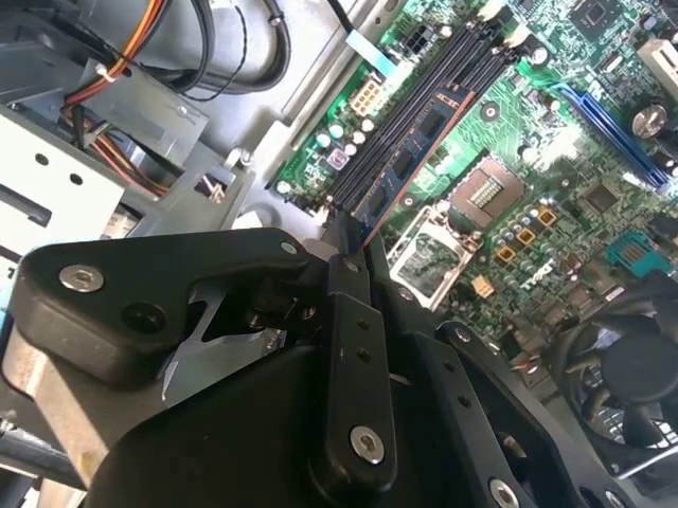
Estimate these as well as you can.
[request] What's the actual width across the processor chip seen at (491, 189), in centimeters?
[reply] 4.1 centimeters
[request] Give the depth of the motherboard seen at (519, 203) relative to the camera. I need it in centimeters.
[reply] 28.8 centimeters
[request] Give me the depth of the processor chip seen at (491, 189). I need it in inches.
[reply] 11.1 inches
